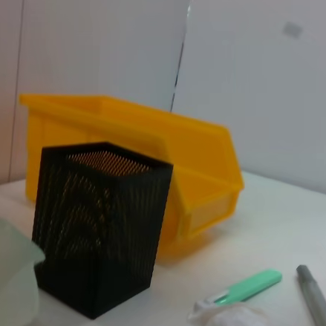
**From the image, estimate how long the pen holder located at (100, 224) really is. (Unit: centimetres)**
13.5 cm or so.

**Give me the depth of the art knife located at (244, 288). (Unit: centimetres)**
Somewhere near 38.5 cm.

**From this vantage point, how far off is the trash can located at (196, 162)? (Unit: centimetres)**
It's about 52.0 cm away.

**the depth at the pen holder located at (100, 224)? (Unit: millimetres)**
301 mm, roughly.

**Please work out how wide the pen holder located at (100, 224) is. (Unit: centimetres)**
Approximately 9.6 cm.

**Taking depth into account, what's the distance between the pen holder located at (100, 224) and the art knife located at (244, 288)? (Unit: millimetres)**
I'd say 152 mm.

